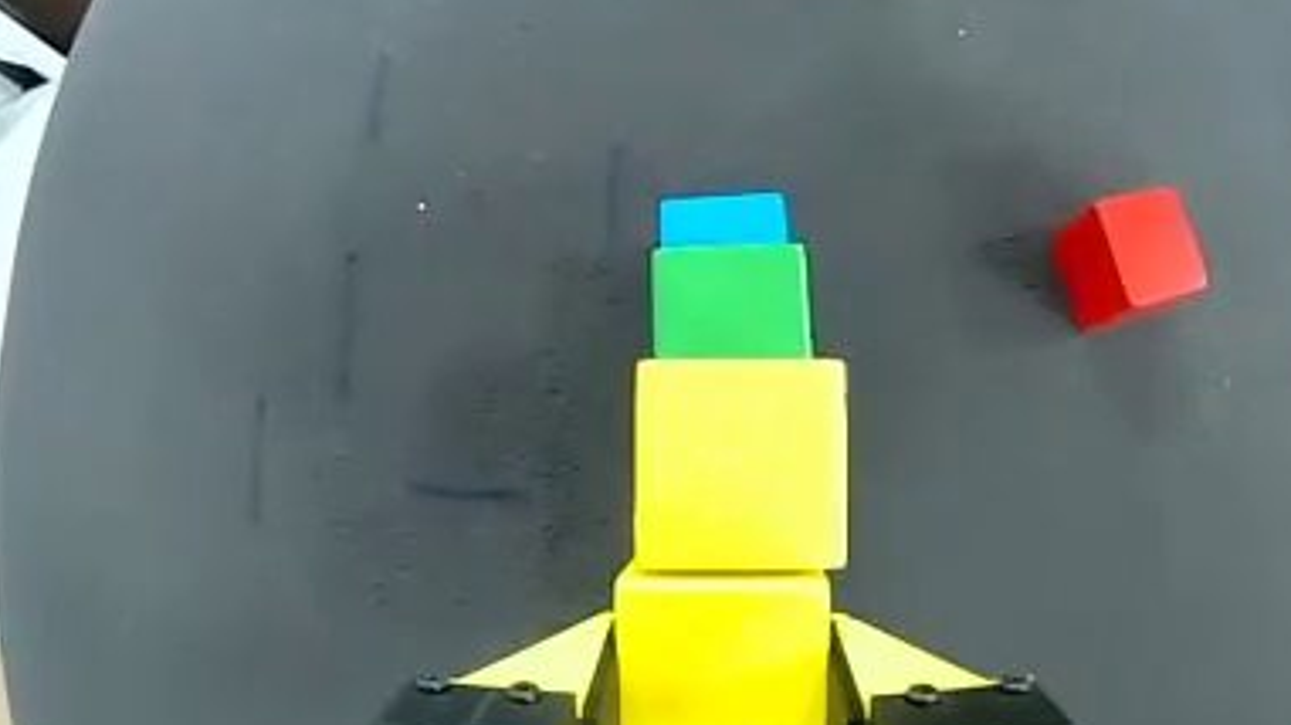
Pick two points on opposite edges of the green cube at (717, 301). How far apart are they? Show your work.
Physical size ≈ 2.9 cm
Endpoints: (655, 301), (808, 301)
Size in pixels = 808 - 655 = 153 px
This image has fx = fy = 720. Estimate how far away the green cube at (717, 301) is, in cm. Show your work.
Depth = focal length * physical size / size in pixels = 720 * 2.9 / 153 = 13.6 cm
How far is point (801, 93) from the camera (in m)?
0.208
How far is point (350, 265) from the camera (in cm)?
20.2
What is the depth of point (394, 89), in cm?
21.2
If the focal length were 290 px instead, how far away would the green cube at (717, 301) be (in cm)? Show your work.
Depth = focal length * physical size / size in pixels = 290 * 2.9 / 153 = 5.5 cm
